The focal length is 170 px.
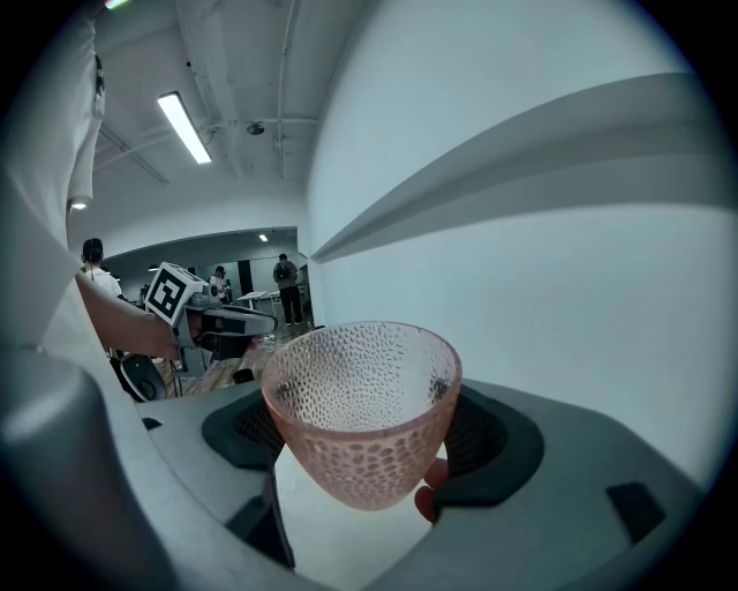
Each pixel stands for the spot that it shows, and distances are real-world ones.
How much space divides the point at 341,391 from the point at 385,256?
3.113 ft

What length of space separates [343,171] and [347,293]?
1.120 m

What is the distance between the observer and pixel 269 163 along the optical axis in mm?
2492

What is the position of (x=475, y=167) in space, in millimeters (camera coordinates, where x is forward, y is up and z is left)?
(396, 366, -318)

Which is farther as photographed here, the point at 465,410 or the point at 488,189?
the point at 488,189

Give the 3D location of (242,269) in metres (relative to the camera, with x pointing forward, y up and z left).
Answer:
(4.612, 0.728, 3.724)

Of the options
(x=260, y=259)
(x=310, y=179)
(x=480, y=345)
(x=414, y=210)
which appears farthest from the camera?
(x=260, y=259)

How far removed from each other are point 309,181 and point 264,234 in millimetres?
3209

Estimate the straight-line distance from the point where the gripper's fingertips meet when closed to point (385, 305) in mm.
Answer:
979

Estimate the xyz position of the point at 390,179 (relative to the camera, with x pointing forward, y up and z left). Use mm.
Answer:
(575, 421, -88)

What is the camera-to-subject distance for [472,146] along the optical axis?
30.0 centimetres

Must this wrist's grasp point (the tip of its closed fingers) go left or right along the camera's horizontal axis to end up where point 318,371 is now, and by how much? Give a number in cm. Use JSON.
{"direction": "left", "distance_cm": 2.0}

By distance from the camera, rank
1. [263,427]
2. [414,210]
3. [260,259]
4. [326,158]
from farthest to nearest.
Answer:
1. [260,259]
2. [326,158]
3. [414,210]
4. [263,427]

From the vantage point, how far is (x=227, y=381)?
5.625ft

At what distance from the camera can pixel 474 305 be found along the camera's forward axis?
513 mm

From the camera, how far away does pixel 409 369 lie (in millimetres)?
91

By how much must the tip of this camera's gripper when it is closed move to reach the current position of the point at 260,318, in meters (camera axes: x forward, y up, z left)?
(0.123, 0.018, 0.147)

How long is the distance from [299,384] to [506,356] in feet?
1.867

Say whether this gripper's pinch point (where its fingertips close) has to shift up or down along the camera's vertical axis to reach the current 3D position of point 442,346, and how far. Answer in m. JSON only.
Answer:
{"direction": "up", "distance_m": 0.028}

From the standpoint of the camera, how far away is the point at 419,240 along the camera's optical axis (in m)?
0.723

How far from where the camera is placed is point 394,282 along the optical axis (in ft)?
3.100

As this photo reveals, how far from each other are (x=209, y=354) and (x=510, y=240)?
682 mm

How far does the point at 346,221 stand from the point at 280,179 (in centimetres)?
297.6

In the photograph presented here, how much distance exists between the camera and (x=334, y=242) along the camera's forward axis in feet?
5.675

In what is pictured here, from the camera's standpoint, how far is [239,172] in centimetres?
239.9

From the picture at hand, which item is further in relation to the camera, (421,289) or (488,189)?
(421,289)
